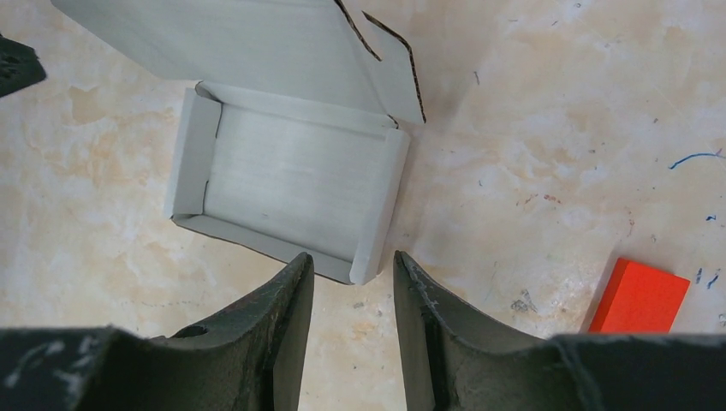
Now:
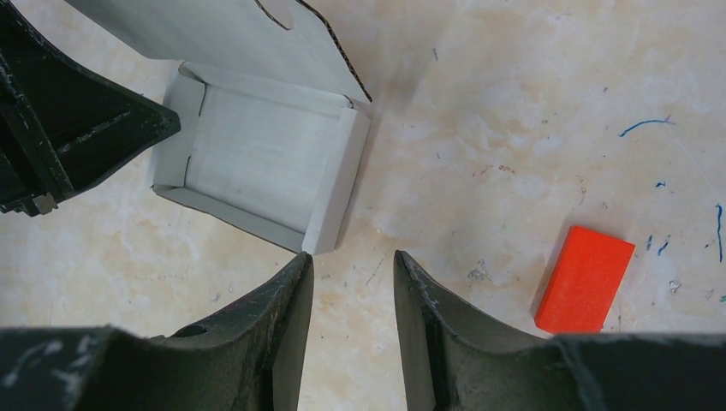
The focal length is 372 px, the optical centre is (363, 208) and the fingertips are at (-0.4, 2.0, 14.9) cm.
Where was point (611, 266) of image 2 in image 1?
[661, 300]
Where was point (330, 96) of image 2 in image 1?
[371, 116]
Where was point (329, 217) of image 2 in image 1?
[376, 244]
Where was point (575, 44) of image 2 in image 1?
[625, 72]
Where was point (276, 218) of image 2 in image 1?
[310, 245]
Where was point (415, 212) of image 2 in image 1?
[455, 241]
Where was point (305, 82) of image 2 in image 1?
[344, 102]
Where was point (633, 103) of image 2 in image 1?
[684, 135]
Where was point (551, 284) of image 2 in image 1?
[598, 316]
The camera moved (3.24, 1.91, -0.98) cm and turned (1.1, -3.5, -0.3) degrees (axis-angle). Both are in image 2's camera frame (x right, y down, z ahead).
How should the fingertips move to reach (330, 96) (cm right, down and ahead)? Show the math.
In image 1: (371, 116)
Lens distortion: small
Corrected for the turn = (371, 116) rotated by (-1.1, 3.5, 0.3) degrees = (394, 123)
Parallax in x = 394 - 330 = 64 px
Pixels from centre = 394 - 363 = 31 px
Depth = (focal length * move right - pixels from centre * move ahead) / parallax = (372 * 3.24 - 31 * (-0.98)) / 64 = (1205.28 - (-30.38)) / 64 = 1235.66 / 64 = 19.3 cm
Right of the camera = (x - centre x) * depth / focal length = (330 - 363) * 19.3 / 372 = -1.7 cm
Down from the camera = (y - centre y) * depth / focal length = (96 - 208) * 19.3 / 372 = -5.8 cm
From the fingertips = (right, down, depth) - fingertips = (-1.7, -5.8, 19.3) - (-0.4, 2.0, 14.9) = (-1.3, -7.8, 4.4) cm
Between the fingers? no
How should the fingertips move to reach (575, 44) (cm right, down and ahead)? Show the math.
In image 1: (625, 72)
Lens distortion: small
Corrected for the turn = (625, 72) rotated by (-1.1, 3.5, 0.3) degrees = (659, 75)
Parallax in x = 659 - 575 = 84 px
Pixels from centre = 659 - 363 = 296 px
Depth = (focal length * move right - pixels from centre * move ahead) / parallax = (372 * 3.24 - 296 * (-0.98)) / 84 = (1205.28 - (-290.08)) / 84 = 1495.36 / 84 = 17.8 cm
Right of the camera ≈ 10.3 cm
Down from the camera ≈ -8.0 cm
From the fingertips = (right, down, depth) - fingertips = (10.3, -8.0, 17.8) - (-0.4, 2.0, 14.9) = (10.7, -10.0, 2.9) cm
Between the fingers? no
